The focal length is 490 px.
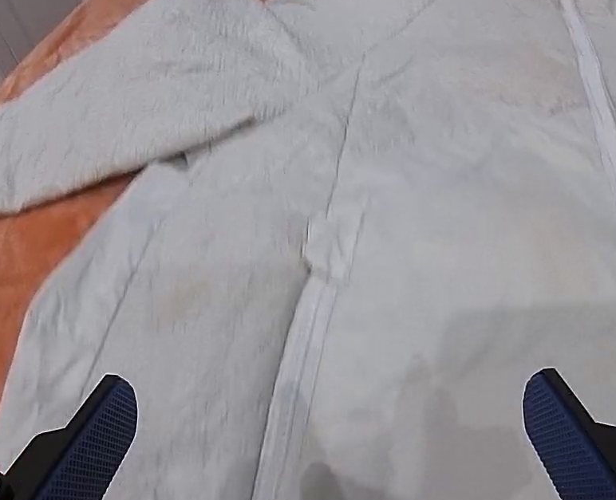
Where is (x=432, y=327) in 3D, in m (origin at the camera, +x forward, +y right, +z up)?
(0.180, 0.046, -0.029)

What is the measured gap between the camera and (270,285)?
0.682 feet

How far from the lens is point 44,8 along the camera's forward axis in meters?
1.081

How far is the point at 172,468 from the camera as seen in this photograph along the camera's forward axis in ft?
0.559

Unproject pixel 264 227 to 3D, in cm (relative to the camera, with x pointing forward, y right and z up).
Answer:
(23.1, -2.0, 1.0)

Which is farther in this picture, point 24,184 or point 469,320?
point 24,184

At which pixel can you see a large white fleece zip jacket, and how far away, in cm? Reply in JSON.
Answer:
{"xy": [473, 203], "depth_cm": 21.4}

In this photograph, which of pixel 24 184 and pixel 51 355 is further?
pixel 24 184

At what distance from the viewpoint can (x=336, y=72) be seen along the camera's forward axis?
31.7 cm

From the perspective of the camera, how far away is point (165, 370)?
0.195m

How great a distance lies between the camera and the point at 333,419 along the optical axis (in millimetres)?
168

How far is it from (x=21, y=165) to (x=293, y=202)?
23.9 cm

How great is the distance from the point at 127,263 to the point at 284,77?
162mm

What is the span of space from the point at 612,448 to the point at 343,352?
117 millimetres

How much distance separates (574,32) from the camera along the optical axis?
0.315 m

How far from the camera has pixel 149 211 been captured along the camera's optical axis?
266 millimetres

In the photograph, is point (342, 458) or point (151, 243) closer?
point (342, 458)

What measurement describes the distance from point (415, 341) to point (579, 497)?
105mm
